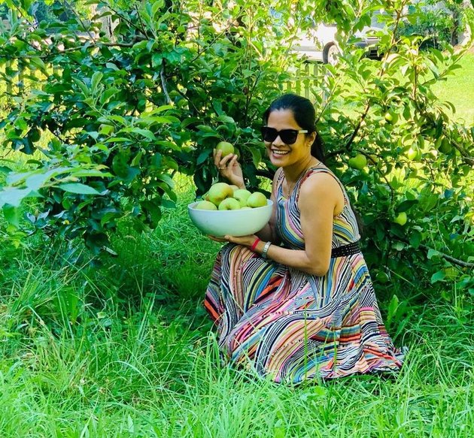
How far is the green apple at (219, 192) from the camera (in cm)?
298.4
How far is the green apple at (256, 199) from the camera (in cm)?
294.9
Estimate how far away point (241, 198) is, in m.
2.980
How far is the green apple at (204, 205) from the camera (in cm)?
294.9
